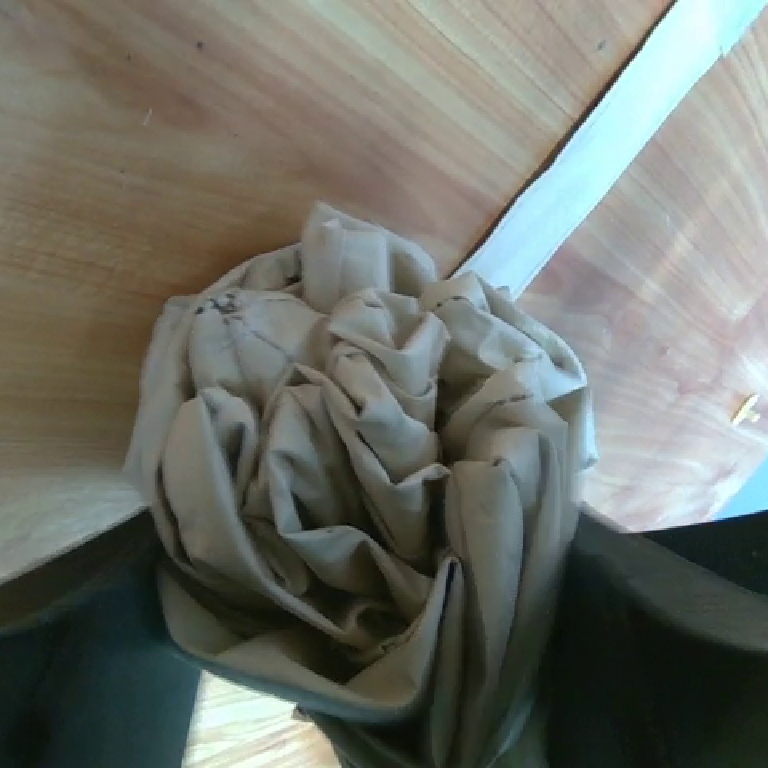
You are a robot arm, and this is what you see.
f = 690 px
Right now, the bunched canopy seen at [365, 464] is 6 centimeters from the gripper tips.
